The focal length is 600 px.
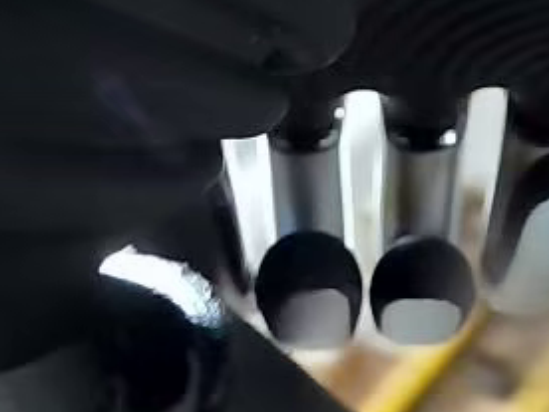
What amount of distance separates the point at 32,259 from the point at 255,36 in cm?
3.4

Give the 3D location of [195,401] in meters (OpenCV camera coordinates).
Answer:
(-0.011, 0.026, 0.079)

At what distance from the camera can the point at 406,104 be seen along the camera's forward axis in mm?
100

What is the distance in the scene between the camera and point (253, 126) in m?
0.073

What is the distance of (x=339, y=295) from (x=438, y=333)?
32 millimetres

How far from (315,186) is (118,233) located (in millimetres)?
58

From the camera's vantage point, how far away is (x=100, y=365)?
0.082 metres

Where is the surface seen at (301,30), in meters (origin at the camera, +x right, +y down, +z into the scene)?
(0.003, -0.018, 0.068)

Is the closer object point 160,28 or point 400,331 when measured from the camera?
point 160,28

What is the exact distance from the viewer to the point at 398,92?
0.097 metres

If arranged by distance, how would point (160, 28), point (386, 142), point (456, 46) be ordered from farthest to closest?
point (386, 142) > point (456, 46) > point (160, 28)

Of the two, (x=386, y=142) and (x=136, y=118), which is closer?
(x=136, y=118)

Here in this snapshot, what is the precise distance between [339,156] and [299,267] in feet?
0.078

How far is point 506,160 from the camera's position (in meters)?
0.109

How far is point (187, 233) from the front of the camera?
0.362 ft

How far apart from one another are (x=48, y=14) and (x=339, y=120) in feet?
0.234

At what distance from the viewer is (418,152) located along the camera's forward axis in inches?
4.56

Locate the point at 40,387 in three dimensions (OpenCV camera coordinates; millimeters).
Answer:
(-30, 24, 78)

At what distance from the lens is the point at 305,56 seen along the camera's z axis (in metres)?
0.071

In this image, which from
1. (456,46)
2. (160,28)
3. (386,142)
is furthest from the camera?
(386,142)

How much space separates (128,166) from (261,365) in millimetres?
33

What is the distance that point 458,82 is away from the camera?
0.092 meters
